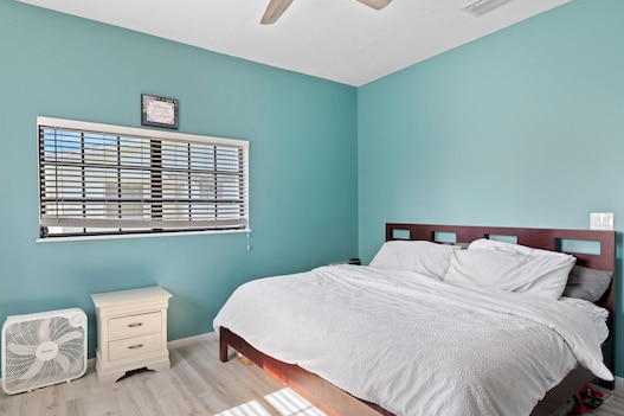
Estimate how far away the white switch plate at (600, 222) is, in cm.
246.7
